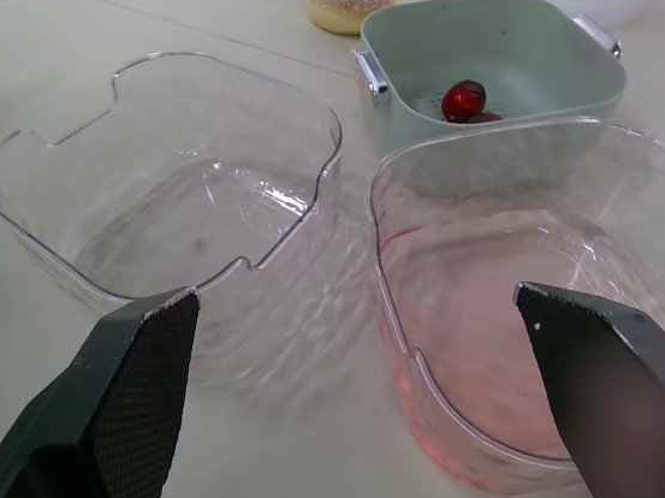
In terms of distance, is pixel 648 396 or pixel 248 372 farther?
pixel 248 372

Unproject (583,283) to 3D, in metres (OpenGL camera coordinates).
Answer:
(0.138, -0.019, -0.260)

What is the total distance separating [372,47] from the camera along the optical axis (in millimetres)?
338

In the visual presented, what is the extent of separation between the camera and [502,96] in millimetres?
363

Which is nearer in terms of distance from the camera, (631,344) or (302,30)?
(631,344)

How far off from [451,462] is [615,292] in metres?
0.135

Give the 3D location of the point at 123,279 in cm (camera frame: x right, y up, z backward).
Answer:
(-12.4, -1.8, -27.4)

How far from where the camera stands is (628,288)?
10.09 inches

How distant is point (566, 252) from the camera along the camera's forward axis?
27.3 cm

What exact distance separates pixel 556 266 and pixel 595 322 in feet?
0.687

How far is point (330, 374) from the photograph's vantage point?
0.750 feet

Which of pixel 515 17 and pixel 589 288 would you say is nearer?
pixel 589 288

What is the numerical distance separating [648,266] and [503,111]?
0.155 meters

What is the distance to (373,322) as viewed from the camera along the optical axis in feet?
0.805

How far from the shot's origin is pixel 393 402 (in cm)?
22.0

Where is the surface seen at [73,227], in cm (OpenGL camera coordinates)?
(-16.9, 1.4, -30.0)

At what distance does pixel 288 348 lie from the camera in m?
0.239

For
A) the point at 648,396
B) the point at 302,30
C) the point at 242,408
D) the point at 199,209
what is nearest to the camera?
the point at 648,396

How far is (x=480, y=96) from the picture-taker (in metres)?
0.323

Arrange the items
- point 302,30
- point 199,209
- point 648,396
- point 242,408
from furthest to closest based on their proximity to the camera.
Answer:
point 302,30, point 199,209, point 242,408, point 648,396

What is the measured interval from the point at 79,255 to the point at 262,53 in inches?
9.87

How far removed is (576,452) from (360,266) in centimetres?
19.0
